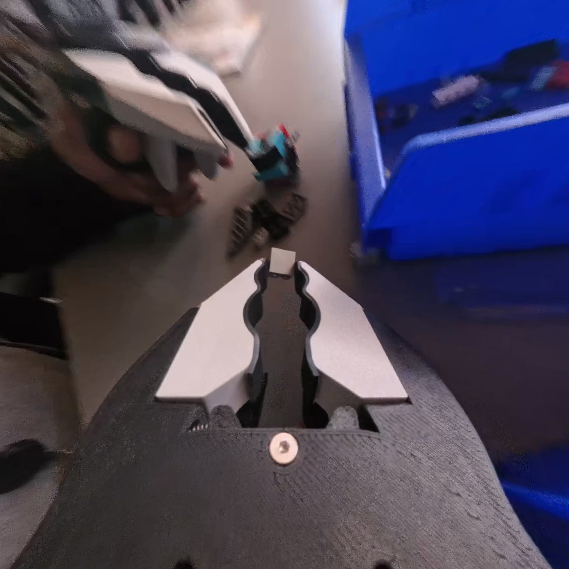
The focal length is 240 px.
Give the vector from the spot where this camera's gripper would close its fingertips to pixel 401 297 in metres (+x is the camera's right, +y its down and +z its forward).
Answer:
(0.079, 0.023, 0.005)

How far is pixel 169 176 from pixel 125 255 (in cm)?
15.4

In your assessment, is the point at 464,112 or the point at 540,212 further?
the point at 464,112

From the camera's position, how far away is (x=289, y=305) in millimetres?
180

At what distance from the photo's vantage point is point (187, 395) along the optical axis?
2.51 inches

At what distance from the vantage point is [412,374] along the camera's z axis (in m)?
0.07

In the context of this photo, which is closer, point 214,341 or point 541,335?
point 214,341

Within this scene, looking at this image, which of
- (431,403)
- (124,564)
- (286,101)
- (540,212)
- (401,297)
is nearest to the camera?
(124,564)

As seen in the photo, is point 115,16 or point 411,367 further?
point 115,16

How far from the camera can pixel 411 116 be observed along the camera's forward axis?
20.6 cm

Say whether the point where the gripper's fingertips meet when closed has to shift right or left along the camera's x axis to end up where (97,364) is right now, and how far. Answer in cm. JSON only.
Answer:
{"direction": "left", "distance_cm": 16.7}

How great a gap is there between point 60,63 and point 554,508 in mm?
249

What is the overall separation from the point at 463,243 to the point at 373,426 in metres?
0.13

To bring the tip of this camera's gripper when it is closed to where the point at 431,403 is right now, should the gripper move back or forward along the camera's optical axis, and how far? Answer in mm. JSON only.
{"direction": "back", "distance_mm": 89}

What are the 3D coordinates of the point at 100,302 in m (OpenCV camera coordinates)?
(-0.187, 0.019, 0.243)

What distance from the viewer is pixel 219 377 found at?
2.70 inches

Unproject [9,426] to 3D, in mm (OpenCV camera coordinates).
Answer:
(-208, 108, 181)

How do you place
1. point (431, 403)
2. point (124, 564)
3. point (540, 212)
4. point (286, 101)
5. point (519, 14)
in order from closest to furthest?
point (124, 564), point (431, 403), point (540, 212), point (519, 14), point (286, 101)

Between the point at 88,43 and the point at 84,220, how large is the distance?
0.583ft

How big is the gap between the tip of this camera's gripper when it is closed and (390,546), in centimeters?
12.9

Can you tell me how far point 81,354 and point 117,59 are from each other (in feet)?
0.76

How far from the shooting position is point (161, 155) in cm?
13.9

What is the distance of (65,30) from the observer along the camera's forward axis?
143 millimetres

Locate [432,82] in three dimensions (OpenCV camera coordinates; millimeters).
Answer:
(136, -186, 220)

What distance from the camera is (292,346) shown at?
0.17 meters

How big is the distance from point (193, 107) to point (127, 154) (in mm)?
63

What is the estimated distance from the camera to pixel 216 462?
4.8cm
